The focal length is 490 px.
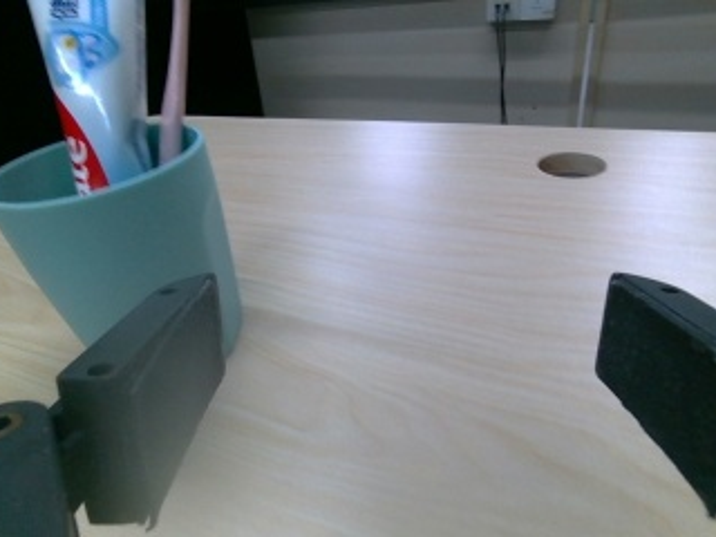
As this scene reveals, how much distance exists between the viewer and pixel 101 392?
0.064 meters

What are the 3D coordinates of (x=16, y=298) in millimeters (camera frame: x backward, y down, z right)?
(-311, 19, -216)

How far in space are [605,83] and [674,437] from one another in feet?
4.704

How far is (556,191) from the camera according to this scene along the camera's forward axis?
338 millimetres

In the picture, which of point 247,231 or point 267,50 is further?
point 267,50

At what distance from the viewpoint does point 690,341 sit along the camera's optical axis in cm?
7.3

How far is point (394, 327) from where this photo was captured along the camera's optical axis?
9.45 inches

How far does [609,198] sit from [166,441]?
324 millimetres

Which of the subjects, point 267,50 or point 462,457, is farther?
point 267,50

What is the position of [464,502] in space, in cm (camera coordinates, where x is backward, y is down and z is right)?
(-16.4, 7.9, 3.6)

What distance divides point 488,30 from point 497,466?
53.35 inches

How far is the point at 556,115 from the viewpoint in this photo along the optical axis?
1.356 metres

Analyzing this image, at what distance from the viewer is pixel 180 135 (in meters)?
0.218

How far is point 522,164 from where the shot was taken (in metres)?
0.380

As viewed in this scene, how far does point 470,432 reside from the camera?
18.5cm

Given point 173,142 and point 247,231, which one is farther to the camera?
point 247,231

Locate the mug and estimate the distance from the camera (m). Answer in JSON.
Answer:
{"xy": [112, 240], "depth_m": 0.175}

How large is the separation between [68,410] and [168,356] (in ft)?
0.050
